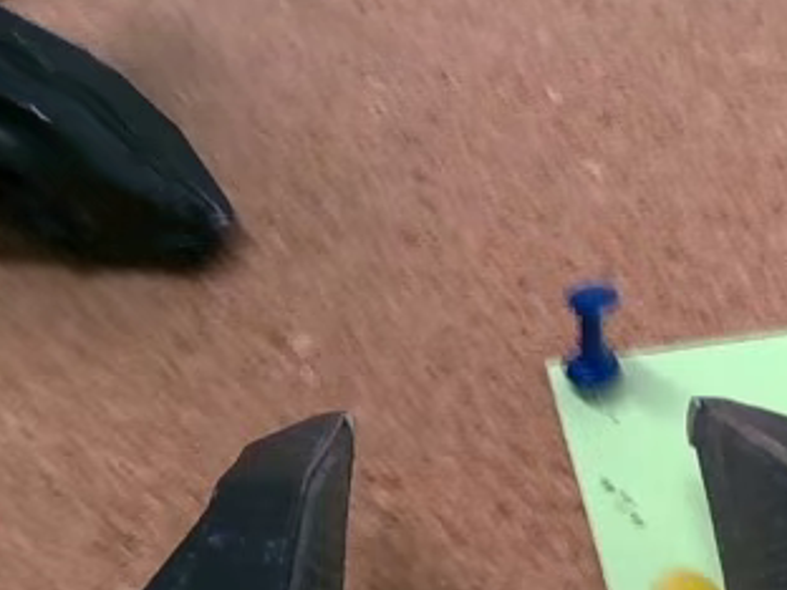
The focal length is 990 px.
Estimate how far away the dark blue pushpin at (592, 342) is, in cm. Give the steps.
Physical span ~ 1.4 cm
Opposite edges: (592, 286), (592, 389)
Span in pixels = 389 - 286 = 103 px
Distance from the camera = focal length * physical span / span in pixels = 990 * 1.4 / 103 = 13.5 cm
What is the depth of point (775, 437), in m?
0.083
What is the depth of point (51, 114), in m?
0.153
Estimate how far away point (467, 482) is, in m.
0.124
